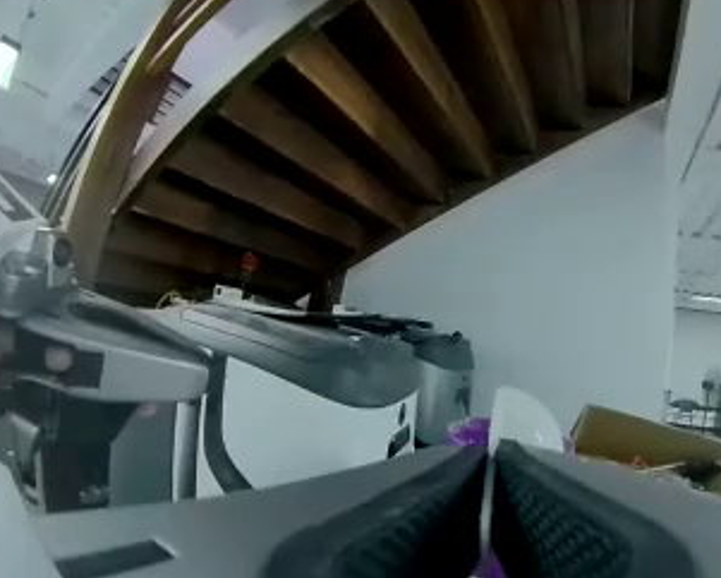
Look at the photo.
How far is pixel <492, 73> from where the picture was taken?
115 centimeters.
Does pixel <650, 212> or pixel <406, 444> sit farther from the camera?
Pixel <650, 212>.
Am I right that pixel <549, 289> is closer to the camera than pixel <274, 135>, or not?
Nope.
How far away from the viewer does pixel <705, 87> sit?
93 centimeters.
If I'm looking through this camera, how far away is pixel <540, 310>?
157 centimeters.
